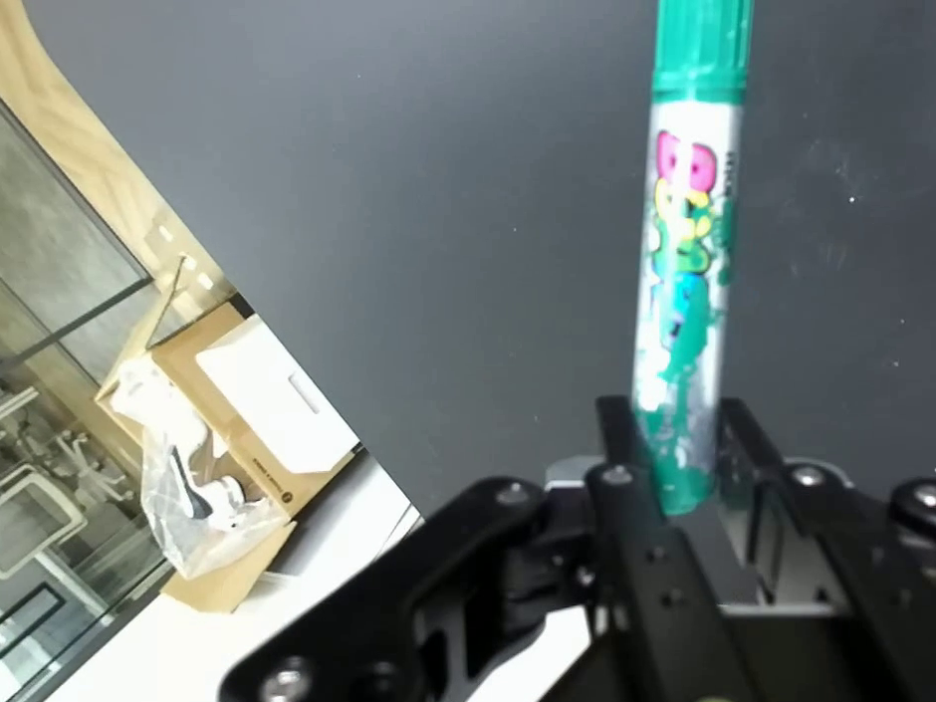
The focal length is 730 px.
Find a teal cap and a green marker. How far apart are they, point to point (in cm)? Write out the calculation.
Teal cap: at (703, 45), depth ≈ 13.8 cm
Green marker: at (686, 248), depth ≈ 14.8 cm
Difference in the image plane ≈ 3.7 cm
Depth difference = 14.8 - 13.8 = 1.0 cm
Distance = √(difference in the image plane² + depth difference²) = √(3.7² + 1.0²) = 3.8 cm
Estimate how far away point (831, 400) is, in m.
0.398
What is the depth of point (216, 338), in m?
1.981
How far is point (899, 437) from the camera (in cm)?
38.8
